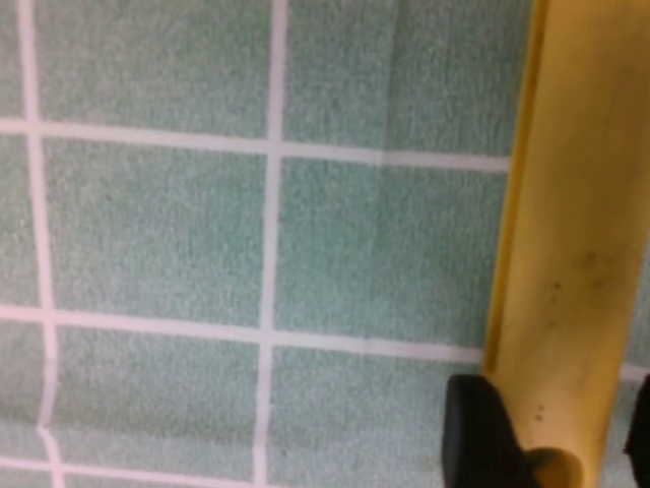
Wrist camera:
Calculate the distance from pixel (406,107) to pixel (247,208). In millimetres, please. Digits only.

37

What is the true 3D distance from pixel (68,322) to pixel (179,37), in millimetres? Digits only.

65

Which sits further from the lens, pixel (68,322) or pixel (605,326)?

pixel (68,322)

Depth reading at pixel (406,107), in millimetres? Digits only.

115

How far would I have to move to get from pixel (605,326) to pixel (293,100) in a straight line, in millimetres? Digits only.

69

